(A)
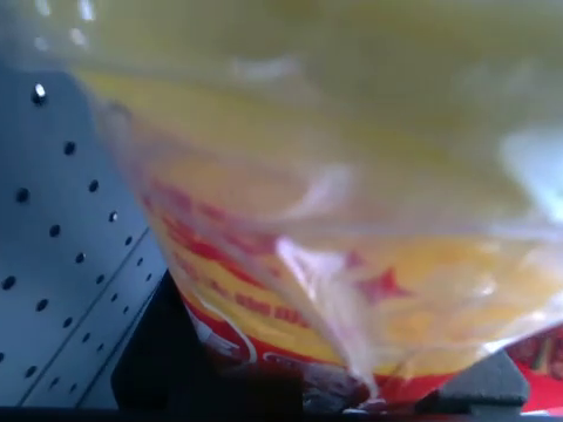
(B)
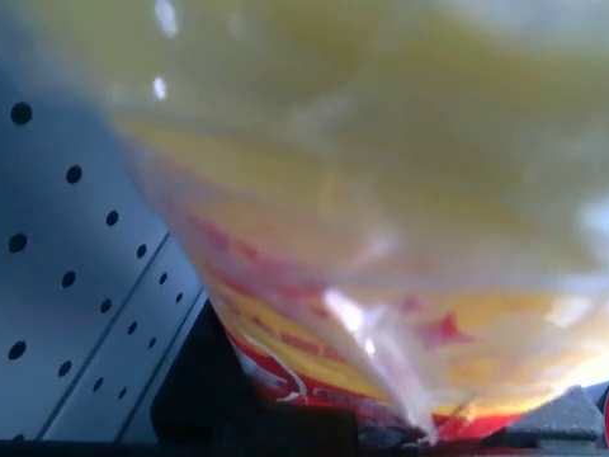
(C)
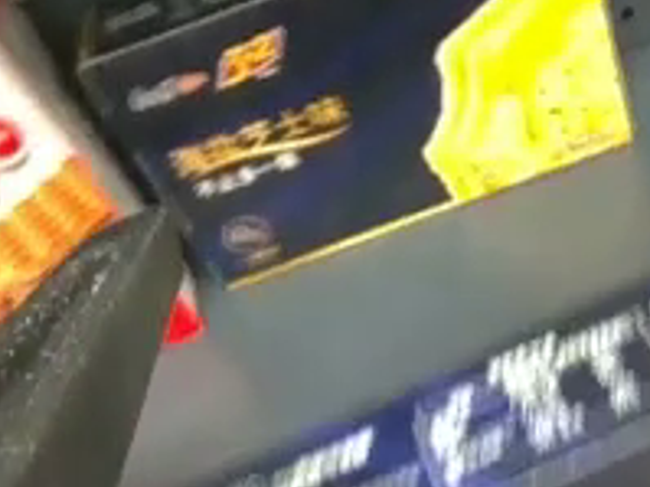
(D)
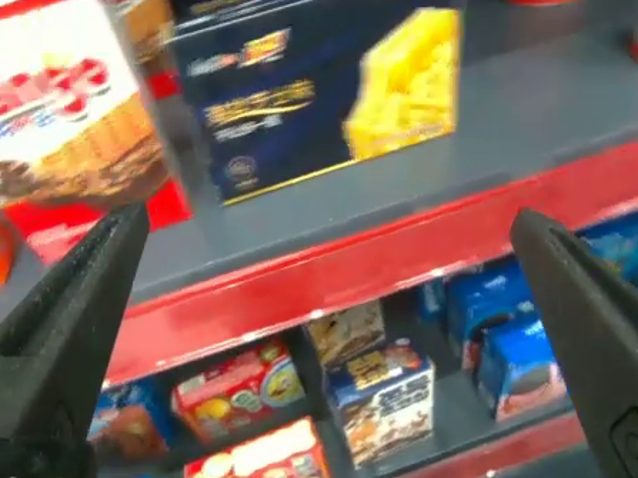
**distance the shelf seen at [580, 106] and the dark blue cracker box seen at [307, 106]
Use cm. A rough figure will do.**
approx 19 centimetres

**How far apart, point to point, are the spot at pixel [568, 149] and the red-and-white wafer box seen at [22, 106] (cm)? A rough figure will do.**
roughly 31 centimetres

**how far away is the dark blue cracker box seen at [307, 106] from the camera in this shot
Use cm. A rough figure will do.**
It's roughly 27 centimetres from the lens.

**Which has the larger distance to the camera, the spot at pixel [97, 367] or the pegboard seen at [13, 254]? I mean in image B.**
The spot at pixel [97, 367] lies farther out.

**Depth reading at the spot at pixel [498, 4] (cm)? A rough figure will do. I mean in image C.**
34 centimetres, roughly.

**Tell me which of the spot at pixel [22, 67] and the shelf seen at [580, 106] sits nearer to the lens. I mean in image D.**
The spot at pixel [22, 67] is nearer the lens.

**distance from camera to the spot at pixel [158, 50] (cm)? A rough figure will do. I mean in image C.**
Roughly 34 centimetres from the viewpoint.

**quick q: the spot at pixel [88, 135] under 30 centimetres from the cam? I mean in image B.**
Yes

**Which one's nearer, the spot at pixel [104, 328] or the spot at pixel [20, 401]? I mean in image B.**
Pretty sure it's the spot at pixel [20, 401].

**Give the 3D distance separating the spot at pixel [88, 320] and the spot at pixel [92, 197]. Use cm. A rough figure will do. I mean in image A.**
It comes to 7 centimetres.

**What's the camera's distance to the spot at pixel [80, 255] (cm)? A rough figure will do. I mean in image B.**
Around 14 centimetres.

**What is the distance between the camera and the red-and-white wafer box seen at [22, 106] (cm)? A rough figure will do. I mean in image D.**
Looks like 22 centimetres.

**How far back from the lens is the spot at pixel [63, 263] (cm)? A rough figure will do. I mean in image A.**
It's 16 centimetres away.

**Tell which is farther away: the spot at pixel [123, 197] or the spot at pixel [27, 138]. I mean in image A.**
The spot at pixel [123, 197] lies farther out.

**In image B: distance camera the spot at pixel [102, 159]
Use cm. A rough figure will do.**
The depth is 14 centimetres.

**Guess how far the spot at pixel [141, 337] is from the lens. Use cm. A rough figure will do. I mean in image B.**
Its depth is about 18 centimetres.

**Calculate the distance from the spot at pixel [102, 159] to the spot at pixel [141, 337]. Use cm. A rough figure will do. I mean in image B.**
Somewhere around 9 centimetres.

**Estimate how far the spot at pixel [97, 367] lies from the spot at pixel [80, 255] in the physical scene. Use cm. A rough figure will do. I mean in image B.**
approx 5 centimetres

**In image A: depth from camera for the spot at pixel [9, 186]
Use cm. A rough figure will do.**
It's 12 centimetres away.

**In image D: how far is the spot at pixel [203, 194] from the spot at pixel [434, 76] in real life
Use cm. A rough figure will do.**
Best guess: 16 centimetres.

